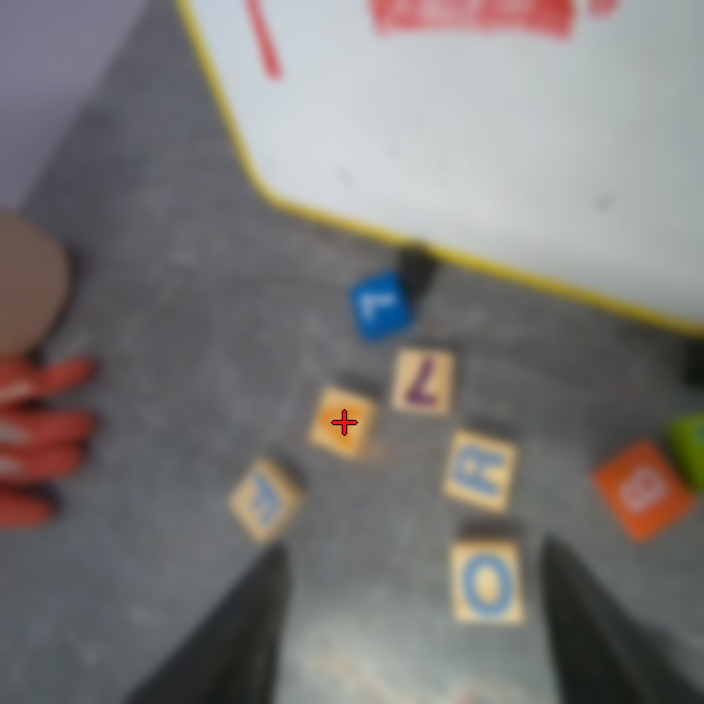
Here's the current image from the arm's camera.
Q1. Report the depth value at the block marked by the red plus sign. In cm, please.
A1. 21 cm.

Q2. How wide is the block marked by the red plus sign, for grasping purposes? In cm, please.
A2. 3 cm.

